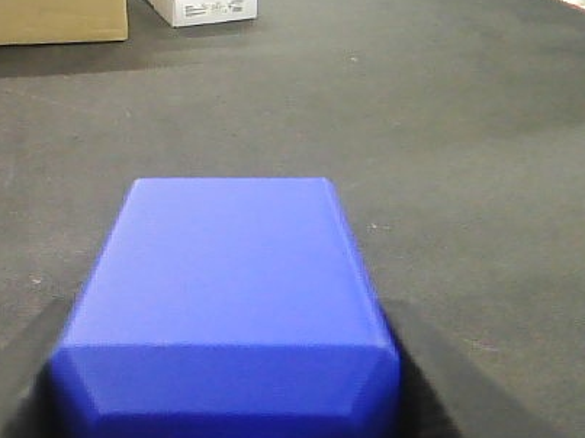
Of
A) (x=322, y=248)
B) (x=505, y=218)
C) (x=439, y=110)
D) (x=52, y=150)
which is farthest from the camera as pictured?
(x=439, y=110)

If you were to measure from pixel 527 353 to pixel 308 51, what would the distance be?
596 mm

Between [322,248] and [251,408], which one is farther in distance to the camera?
[322,248]

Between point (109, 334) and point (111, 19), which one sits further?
point (111, 19)

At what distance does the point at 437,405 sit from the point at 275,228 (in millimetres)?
43

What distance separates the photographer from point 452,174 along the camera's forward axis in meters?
0.686

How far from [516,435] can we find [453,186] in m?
0.602

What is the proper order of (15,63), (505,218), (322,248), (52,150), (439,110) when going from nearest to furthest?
(322,248) < (505,218) < (52,150) < (439,110) < (15,63)

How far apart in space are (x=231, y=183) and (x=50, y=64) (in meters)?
0.823

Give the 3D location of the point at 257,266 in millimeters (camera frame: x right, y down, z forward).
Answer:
(-5, 7, 107)

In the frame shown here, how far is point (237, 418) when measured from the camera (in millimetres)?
82

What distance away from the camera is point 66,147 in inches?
27.33

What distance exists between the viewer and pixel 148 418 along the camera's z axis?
0.082 m

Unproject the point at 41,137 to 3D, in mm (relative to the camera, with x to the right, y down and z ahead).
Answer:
(-256, -83, 711)

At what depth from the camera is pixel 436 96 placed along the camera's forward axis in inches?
33.53

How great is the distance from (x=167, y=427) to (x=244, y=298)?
22mm

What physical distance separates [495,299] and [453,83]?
16.96 inches

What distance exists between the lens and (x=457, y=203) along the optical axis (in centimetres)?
64.0

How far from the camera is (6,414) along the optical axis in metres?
0.080

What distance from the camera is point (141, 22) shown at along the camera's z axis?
41.34 inches

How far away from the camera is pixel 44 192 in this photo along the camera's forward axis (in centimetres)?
61.7

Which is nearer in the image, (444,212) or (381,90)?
(444,212)

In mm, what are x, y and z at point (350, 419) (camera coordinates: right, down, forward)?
(6, 23, 85)
